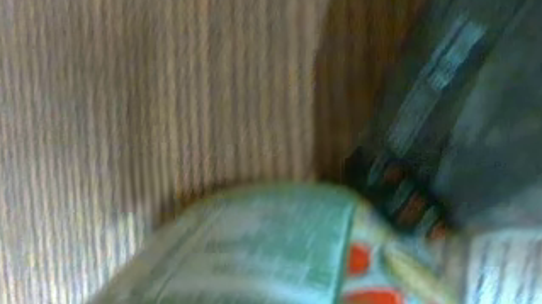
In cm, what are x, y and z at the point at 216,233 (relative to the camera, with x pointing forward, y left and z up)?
(8.2, 0.8, -1.2)

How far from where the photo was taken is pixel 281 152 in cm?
10.7

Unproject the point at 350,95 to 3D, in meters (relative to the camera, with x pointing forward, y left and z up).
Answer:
(0.102, -0.015, 0.010)

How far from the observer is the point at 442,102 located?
87mm

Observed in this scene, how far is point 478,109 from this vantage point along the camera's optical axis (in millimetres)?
83

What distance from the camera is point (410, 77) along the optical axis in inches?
3.57

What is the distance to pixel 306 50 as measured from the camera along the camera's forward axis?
10.1 centimetres

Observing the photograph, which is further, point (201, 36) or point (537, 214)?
point (201, 36)

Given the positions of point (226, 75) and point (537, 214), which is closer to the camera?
point (537, 214)

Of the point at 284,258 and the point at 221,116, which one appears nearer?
the point at 284,258

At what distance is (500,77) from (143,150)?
0.069 m

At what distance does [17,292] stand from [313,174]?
0.073 m

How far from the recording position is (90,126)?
11.4 centimetres

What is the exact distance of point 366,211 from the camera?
9.4 centimetres

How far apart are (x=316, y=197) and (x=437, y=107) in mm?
26

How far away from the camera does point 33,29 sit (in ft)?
0.366

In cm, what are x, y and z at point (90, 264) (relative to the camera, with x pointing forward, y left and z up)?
(12.3, 3.8, -2.4)

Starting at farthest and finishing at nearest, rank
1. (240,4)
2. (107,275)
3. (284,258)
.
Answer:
(107,275), (240,4), (284,258)

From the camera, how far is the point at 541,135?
7.7 centimetres

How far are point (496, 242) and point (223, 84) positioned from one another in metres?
0.061

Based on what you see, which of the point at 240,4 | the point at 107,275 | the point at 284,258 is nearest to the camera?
the point at 284,258
